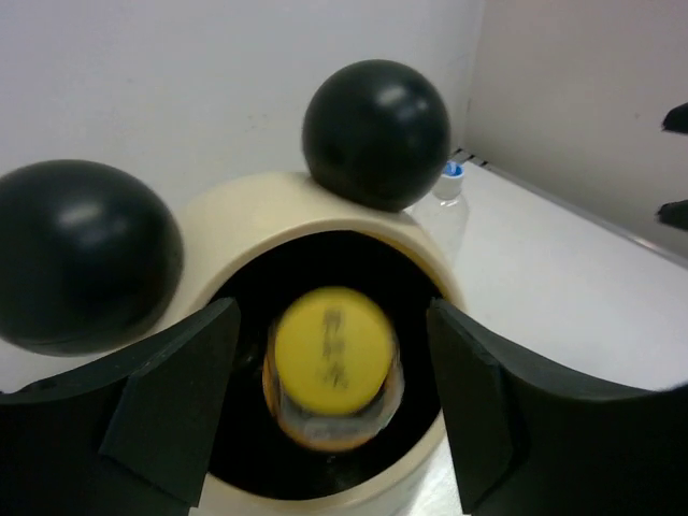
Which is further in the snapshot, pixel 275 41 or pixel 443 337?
pixel 275 41

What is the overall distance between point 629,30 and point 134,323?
28.24 inches

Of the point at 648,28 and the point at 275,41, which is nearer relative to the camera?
the point at 275,41

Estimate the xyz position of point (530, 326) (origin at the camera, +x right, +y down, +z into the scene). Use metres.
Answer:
(0.238, 0.088, 0.546)

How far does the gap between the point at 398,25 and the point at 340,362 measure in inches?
22.07

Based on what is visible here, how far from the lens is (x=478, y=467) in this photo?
9.6cm

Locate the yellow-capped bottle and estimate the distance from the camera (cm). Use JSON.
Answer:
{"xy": [328, 360], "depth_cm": 16.3}

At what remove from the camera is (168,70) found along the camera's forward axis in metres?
0.39

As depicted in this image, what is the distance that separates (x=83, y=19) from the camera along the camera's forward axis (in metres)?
0.32

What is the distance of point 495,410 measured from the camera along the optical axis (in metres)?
0.09

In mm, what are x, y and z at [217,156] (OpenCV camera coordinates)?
(-148, -116, 477)

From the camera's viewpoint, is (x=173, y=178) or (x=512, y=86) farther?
(x=512, y=86)

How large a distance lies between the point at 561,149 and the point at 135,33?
670 mm

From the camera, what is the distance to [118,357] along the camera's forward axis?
0.303 feet

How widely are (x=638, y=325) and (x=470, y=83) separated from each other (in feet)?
1.66

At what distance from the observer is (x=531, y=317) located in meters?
0.56

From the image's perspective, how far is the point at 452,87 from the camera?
759 mm

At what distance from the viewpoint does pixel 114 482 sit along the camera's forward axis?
0.07 m
